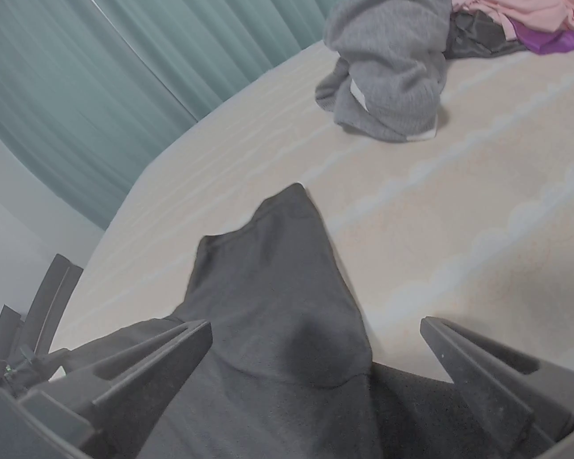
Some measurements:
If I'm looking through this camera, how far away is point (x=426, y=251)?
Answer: 11.8 cm.
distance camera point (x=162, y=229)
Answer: 38.9 cm.
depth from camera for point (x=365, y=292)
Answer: 12.7 cm.
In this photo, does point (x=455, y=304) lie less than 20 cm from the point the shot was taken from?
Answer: Yes.
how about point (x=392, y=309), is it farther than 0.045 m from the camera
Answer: Yes.
